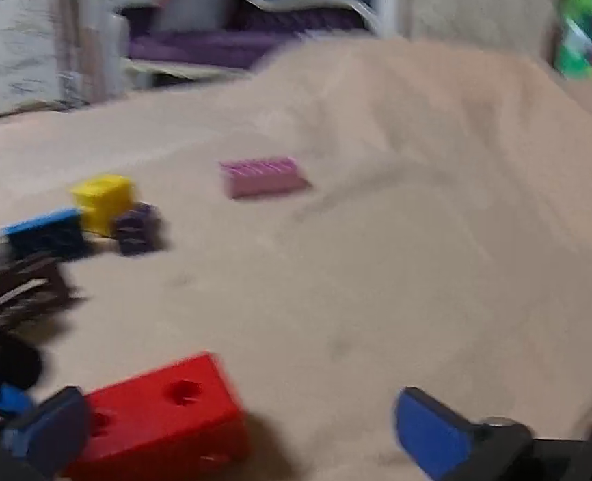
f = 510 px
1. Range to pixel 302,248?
14in
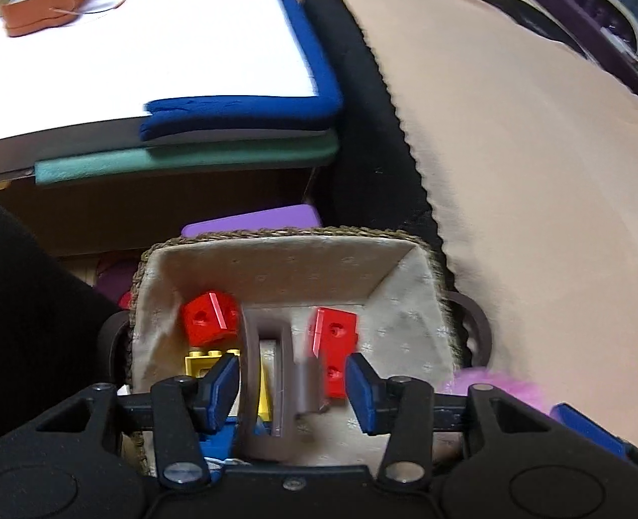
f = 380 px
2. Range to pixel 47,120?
12in
